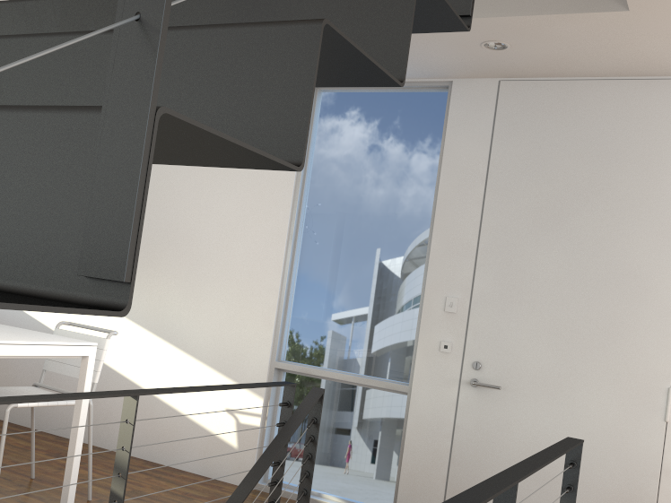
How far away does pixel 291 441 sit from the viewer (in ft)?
13.7

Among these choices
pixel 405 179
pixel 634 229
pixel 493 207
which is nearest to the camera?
pixel 634 229

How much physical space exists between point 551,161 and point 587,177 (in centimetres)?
18

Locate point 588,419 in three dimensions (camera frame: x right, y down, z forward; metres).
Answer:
(1.10, 0.73, 3.48)

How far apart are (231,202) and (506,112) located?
1552 millimetres

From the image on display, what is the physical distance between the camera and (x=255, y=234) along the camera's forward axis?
4.32 meters

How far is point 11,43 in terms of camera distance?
1.06 meters

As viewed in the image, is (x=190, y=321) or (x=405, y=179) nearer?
(x=405, y=179)

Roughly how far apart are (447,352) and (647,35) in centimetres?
161

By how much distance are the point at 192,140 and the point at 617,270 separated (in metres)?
3.09

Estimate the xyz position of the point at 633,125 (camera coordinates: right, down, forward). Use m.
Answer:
(1.30, -0.55, 3.55)

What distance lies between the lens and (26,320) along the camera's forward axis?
497 cm

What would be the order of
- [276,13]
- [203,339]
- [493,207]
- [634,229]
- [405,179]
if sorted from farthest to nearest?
[203,339] → [405,179] → [493,207] → [634,229] → [276,13]

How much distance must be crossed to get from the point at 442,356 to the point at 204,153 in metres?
3.12

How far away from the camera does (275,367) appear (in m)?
4.19

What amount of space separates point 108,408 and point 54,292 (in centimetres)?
421

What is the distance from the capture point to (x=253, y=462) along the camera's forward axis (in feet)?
13.6

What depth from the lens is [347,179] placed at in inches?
165

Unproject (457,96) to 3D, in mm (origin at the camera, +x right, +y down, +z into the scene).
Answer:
(593, -754, 3919)

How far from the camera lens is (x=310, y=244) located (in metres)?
4.24

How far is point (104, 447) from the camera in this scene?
459 cm

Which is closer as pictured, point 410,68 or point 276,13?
point 276,13
